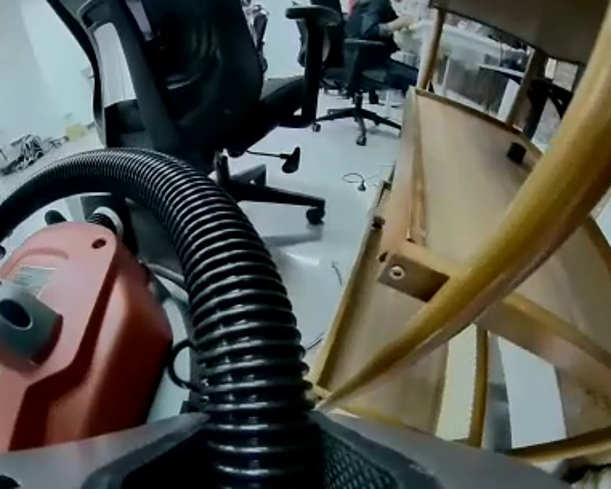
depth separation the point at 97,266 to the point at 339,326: 278mm
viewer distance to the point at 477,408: 319mm
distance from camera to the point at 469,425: 300mm
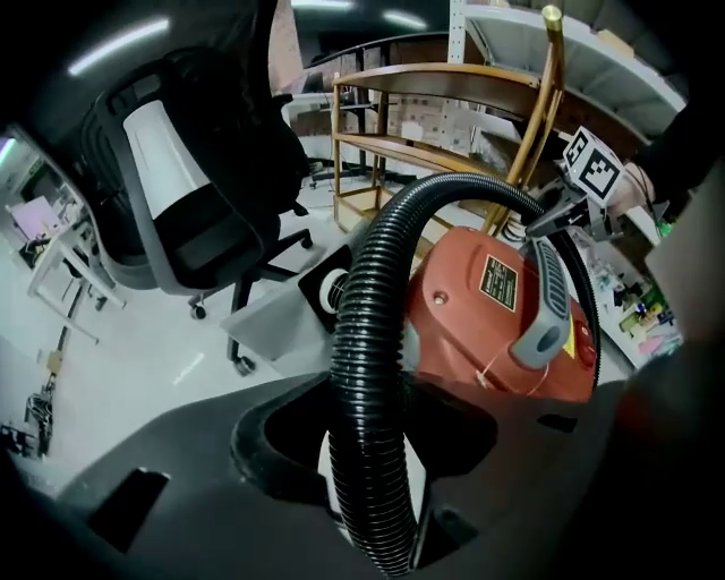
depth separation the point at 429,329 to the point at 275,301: 44mm
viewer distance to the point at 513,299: 130mm
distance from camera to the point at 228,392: 437mm
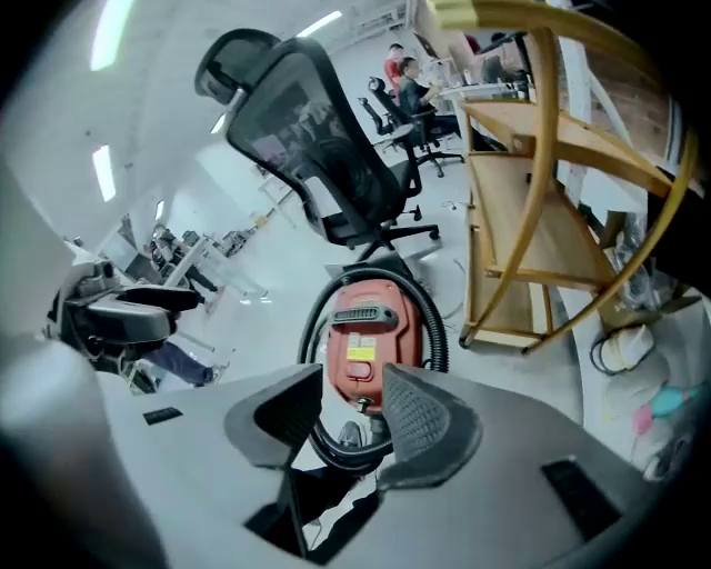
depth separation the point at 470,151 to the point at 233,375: 587mm
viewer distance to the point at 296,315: 1175mm
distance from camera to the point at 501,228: 298mm
